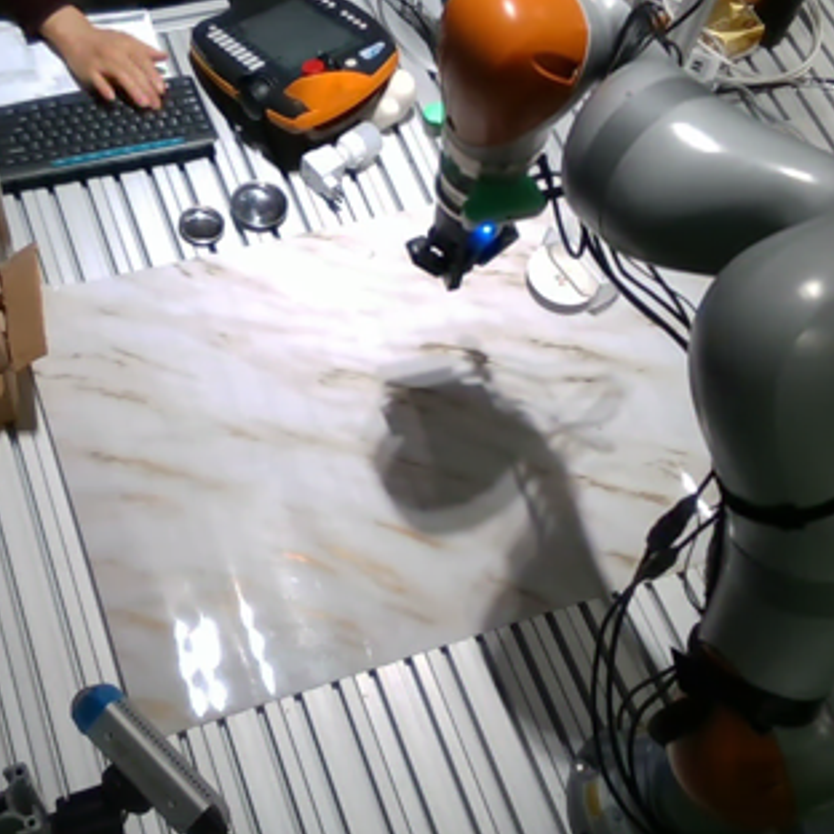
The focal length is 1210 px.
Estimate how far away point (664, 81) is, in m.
0.90
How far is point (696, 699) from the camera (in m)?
0.96
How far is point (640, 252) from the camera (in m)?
0.92
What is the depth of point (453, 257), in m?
1.31
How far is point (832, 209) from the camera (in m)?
0.82
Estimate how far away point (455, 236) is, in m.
1.26
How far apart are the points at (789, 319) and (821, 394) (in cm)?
5.3
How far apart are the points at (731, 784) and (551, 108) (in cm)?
57.8
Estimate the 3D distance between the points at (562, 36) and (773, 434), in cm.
40.6
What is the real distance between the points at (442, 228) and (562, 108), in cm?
23.6
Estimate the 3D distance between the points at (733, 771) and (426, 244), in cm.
62.8
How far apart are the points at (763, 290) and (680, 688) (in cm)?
35.9
